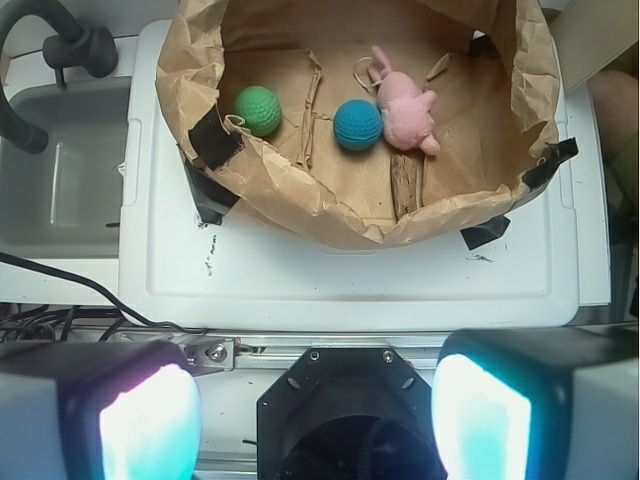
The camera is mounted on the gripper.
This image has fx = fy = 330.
the pink plush toy camera depth (inches) ... 10.3
brown paper bag basin pixel ... (330, 215)
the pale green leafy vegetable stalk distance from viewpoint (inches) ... not found
depth reading for the point at (227, 414) (inches) ... 11.0
grey sink position in the image ... (60, 179)
the point at (325, 380) camera distance (inches) ... 10.2
